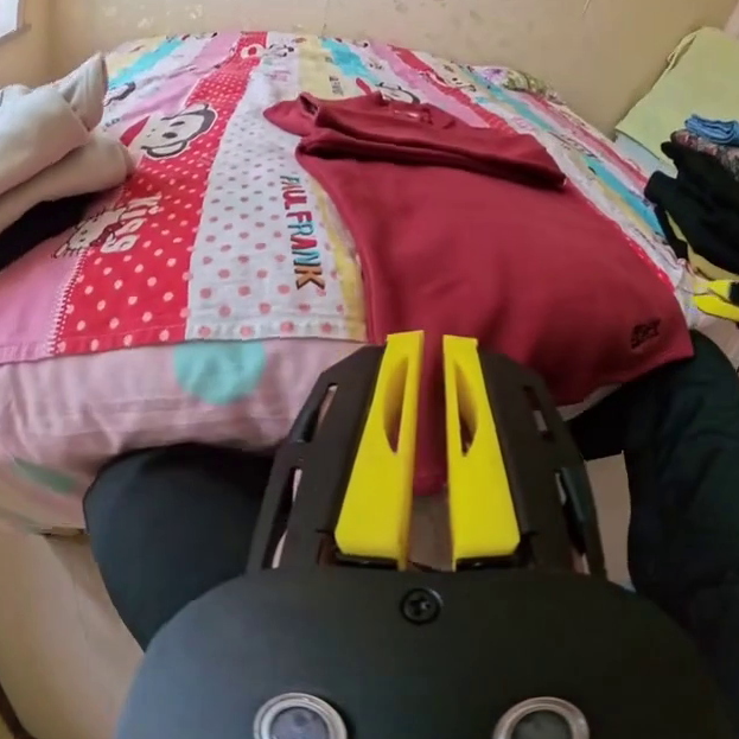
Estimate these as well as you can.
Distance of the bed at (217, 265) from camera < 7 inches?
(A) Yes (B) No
(B)
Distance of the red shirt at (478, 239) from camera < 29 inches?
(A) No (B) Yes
(B)
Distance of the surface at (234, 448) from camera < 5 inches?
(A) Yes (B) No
(B)
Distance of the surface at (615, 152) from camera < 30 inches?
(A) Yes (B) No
(B)
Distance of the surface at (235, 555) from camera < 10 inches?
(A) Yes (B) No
(A)
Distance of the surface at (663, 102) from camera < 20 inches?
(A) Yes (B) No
(B)
